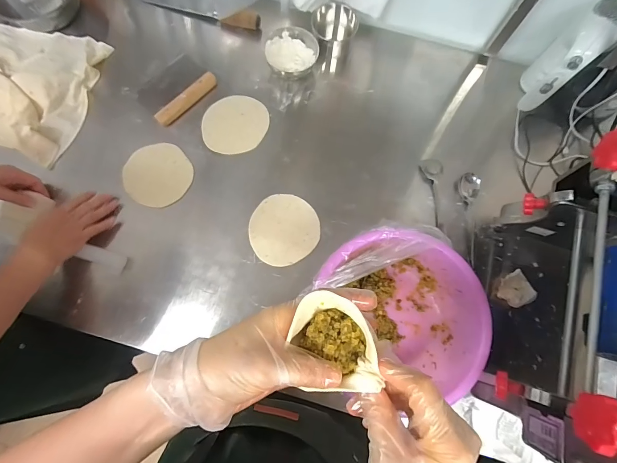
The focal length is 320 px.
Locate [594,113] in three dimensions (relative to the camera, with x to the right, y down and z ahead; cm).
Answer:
(58.1, -24.0, 65.4)

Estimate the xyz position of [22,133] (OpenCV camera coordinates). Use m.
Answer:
(-0.534, -0.183, 0.597)

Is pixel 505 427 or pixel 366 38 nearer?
pixel 505 427

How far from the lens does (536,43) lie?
2.160 feet

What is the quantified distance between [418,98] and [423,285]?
544 millimetres

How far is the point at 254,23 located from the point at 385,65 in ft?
1.114

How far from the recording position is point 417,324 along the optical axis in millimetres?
578

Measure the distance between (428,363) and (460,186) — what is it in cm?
34.1

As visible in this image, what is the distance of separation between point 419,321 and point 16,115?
0.862 meters

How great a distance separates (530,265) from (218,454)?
628mm

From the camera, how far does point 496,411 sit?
21.03 inches

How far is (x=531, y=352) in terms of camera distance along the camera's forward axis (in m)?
0.585

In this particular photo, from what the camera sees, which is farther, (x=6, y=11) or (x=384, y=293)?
(x=6, y=11)

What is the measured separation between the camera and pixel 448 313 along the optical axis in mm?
564

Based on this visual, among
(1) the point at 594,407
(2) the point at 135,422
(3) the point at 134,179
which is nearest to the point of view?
(2) the point at 135,422

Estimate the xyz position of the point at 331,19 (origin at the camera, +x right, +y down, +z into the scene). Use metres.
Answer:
(0.049, -0.455, 0.688)

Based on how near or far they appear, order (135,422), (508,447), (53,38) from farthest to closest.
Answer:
(53,38) > (508,447) > (135,422)

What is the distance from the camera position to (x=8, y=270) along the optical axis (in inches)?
18.35

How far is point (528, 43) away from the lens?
2.183ft

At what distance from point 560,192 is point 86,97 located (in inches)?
34.38

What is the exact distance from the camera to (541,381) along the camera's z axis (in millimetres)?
567

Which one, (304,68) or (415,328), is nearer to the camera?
(415,328)

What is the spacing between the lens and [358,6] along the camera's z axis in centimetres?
67.8
